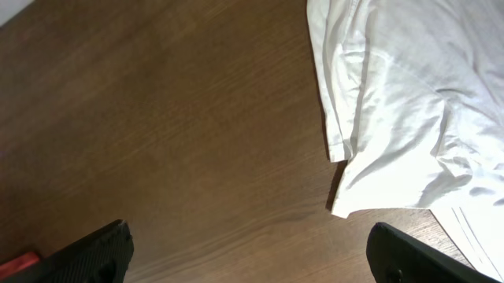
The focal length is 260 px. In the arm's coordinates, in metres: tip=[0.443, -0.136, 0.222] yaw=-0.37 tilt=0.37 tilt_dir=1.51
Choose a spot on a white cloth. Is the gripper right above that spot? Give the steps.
White cloth: pixel (408, 54)
Spot straight below the gripper: (272, 153)
Error right in the picture ≈ 0.151 m
Error up in the picture ≈ 0.116 m
Picture right, in the arm's axes = (cos(yaw), sin(yaw)) = (cos(-0.37), sin(-0.37)) = (0.932, -0.362)
Picture up, in the arm's axes = (-sin(yaw), cos(yaw)) = (0.362, 0.932)
Move = error right × picture right + error up × picture up = 0.151 × (0.932, -0.362) + 0.116 × (0.362, 0.932) = (0.183, 0.053) m
Goal = tip + move = (0.443, -0.136) + (0.183, 0.053) = (0.626, -0.083) m
Distance to move = √(0.183² + 0.053²) = 0.191 m
Lined up (within 0.02 m)? 0.191 ≥ 0.02, so no
